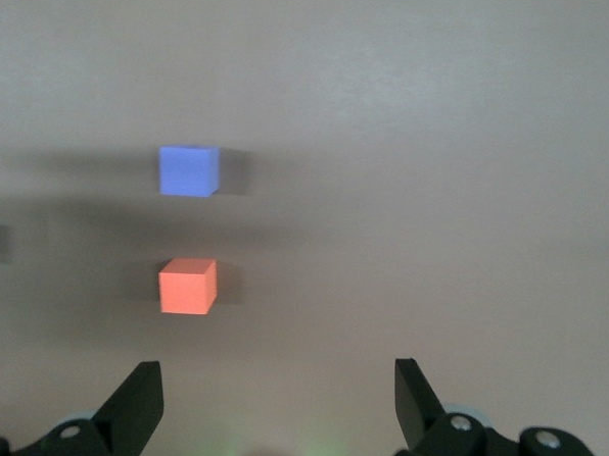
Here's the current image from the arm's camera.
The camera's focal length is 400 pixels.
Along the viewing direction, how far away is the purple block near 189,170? roughly 49 centimeters
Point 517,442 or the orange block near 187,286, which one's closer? point 517,442
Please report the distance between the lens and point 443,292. roughly 59 centimeters
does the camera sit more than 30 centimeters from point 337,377 yep
